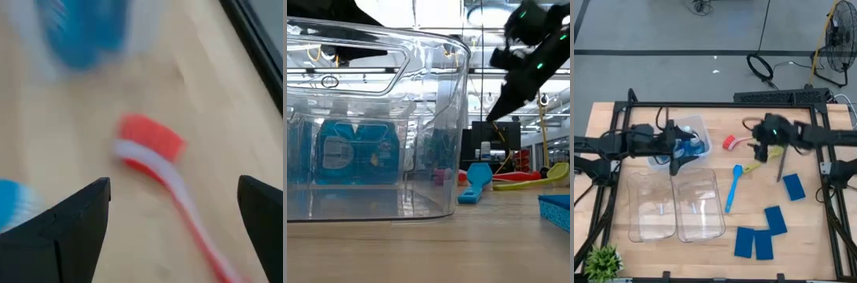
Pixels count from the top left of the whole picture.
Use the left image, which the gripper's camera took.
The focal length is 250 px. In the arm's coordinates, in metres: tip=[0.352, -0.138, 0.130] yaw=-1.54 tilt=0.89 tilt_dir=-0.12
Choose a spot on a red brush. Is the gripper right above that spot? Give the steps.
Red brush: pixel (158, 167)
Spot straight below the gripper: (132, 237)
Offset right in the picture ≈ 0.022 m
Offset up in the picture ≈ 0.064 m
Picture right, in the arm's axes = (cos(yaw), sin(yaw)) = (cos(-1.54), sin(-1.54)) = (0.031, -1.000)
Picture up, in the arm's axes = (-sin(yaw), cos(yaw)) = (1.000, 0.031)
Move = offset right · picture right + offset up · picture up = 0.022 · (0.031, -1.000) + 0.064 · (1.000, 0.031) = (0.065, -0.020) m
Goal = tip + move = (0.352, -0.138) + (0.065, -0.020) = (0.417, -0.158) m
Distance to move = √(0.065² + (-0.020)²) = 0.068 m
Lined up (within 0.02 m)? 0.068 ≥ 0.02, so no
